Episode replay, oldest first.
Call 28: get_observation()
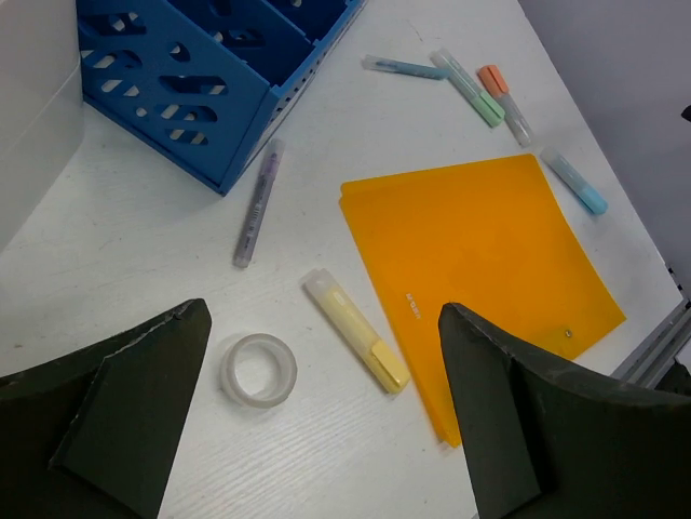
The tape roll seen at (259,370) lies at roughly 0.307 meters from the camera.
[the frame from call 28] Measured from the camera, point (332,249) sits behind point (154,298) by 0.078 meters.
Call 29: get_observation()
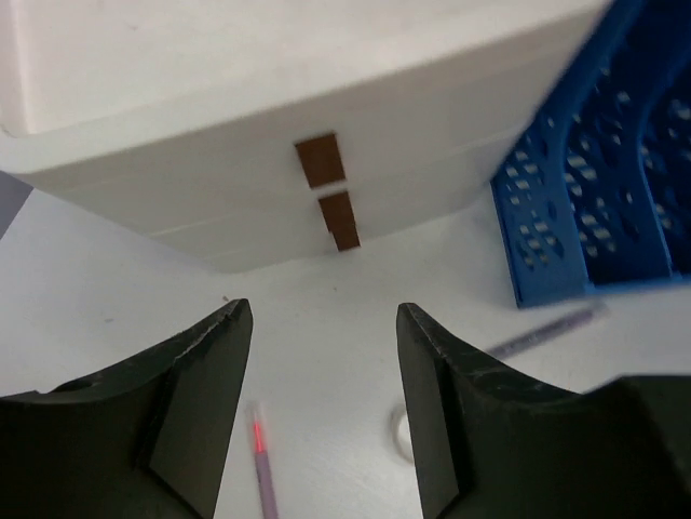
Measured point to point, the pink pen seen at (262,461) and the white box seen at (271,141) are 0.292 meters apart.
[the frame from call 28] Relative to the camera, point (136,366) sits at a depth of 0.099 meters.
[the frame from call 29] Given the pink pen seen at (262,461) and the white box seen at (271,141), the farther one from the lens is the pink pen.
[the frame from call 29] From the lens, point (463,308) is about 0.385 meters away.
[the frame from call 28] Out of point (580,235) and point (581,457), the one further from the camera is point (580,235).
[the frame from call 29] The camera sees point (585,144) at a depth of 0.321 meters.
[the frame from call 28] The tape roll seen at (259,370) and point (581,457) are 0.265 meters apart.
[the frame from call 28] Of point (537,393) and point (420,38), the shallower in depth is point (537,393).
